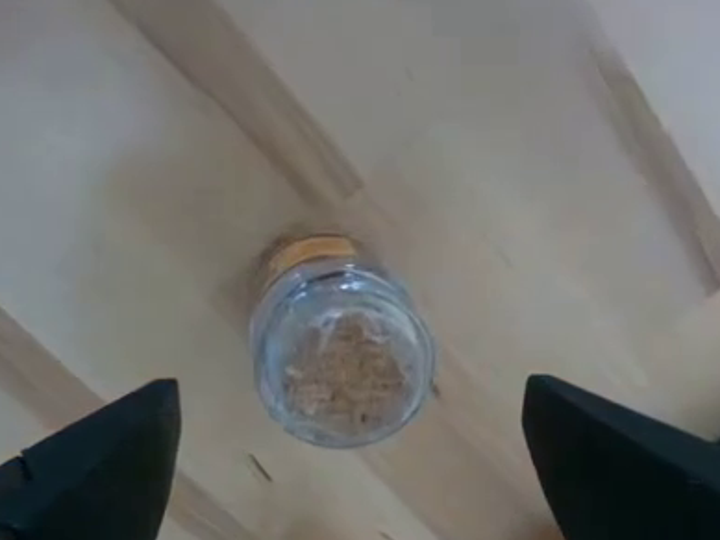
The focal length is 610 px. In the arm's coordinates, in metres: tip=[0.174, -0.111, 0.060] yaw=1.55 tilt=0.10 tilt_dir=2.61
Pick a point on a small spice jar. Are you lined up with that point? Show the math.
Small spice jar: pixel (343, 350)
Where the gripper would land: (357, 378)
Gap right in the image ≈ -0.003 m
Gap up in the image ≈ 0.006 m
Image right, in the arm's axes = (cos(yaw), sin(yaw)) = (cos(1.55), sin(1.55)) = (0.021, 1.000)
Image up, in the arm's axes = (-sin(yaw), cos(yaw)) = (-1.000, 0.021)
Move = gap right × image right + gap up × image up = -0.003 × (0.021, 1.000) + 0.006 × (-1.000, 0.021) = (-0.006, -0.003) m
New position = tip + move = (0.174, -0.111) + (-0.006, -0.003) = (0.168, -0.114) m
Length of the move = √((-0.006)² + (-0.003)²) = 0.007 m
Lined up (within 0.02 m)? 0.007 < 0.02, so yes
